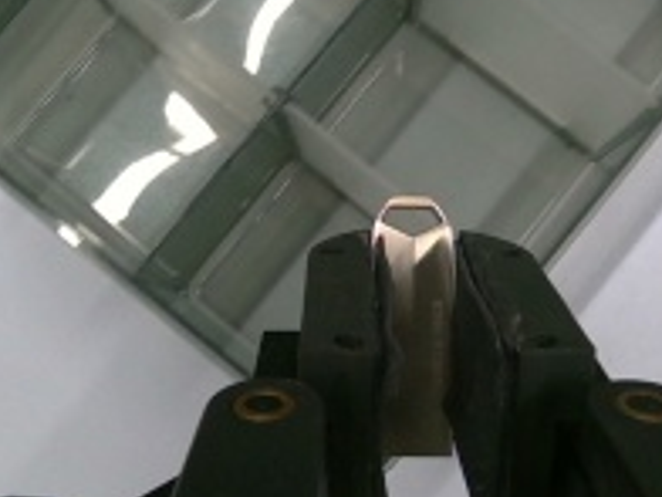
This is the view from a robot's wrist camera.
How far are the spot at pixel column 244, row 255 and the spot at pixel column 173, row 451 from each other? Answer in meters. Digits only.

0.053

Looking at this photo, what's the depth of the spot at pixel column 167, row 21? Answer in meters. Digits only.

0.163

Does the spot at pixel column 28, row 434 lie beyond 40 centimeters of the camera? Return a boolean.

false

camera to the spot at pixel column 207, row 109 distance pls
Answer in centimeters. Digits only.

19.8

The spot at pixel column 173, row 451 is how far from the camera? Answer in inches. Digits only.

7.3

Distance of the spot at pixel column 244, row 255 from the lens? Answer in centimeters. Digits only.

19.1

